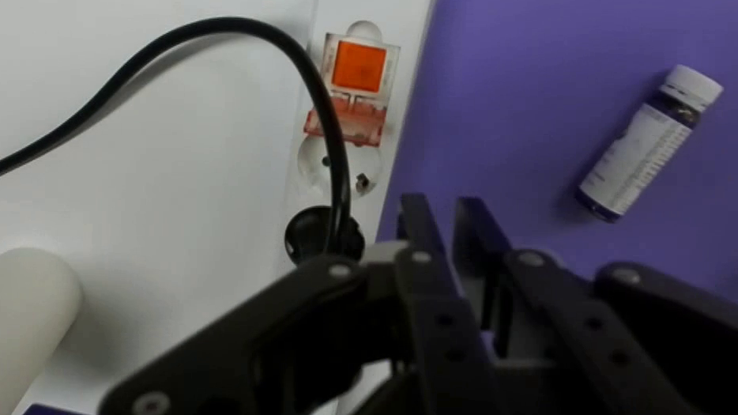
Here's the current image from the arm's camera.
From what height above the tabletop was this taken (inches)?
11.4 inches

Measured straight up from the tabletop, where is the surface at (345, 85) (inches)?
1.5 inches

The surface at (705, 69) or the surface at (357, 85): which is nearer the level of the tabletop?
the surface at (705, 69)

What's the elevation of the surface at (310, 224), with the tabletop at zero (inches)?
2.4 inches

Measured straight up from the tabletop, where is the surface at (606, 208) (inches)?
0.9 inches

